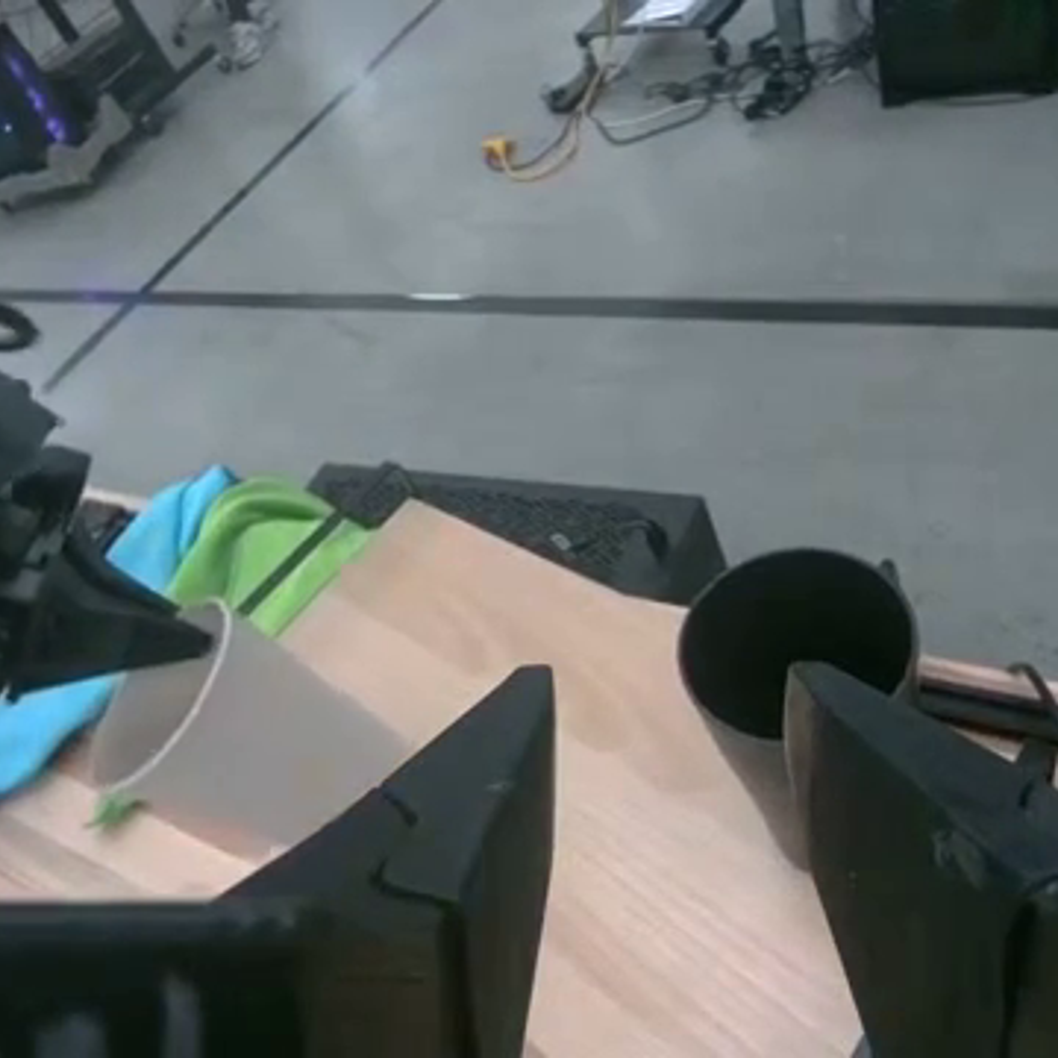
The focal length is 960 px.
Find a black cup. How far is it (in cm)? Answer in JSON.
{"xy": [800, 603], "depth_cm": 34.3}
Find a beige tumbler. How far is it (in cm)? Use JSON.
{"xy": [233, 745], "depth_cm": 38.2}
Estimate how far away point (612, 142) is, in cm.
308.1
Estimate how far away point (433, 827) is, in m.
0.07
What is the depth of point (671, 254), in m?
2.56
